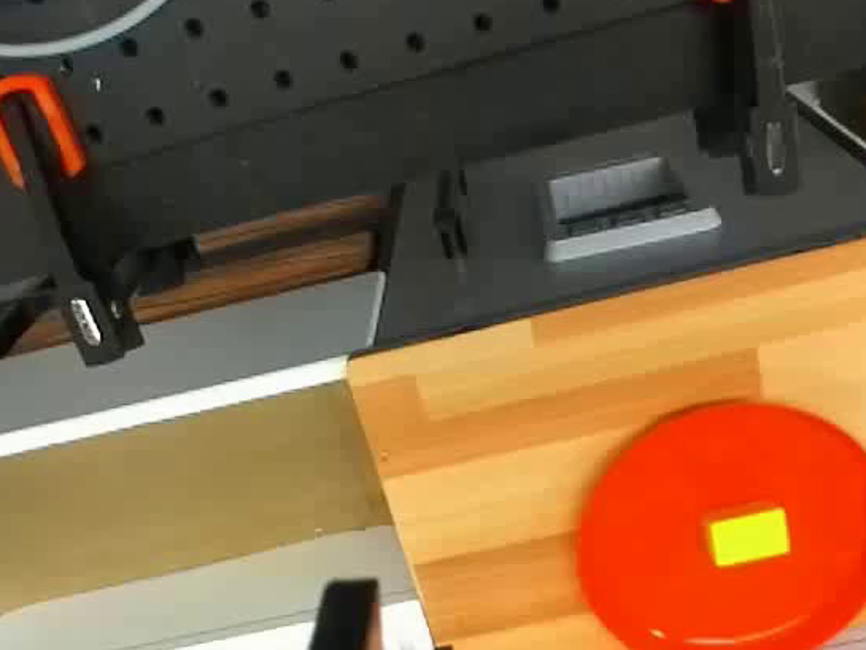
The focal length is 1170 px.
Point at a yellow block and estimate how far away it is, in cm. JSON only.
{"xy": [749, 537], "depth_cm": 69.1}
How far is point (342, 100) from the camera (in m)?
0.492
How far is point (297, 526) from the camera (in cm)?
81.3
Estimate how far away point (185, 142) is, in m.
0.499
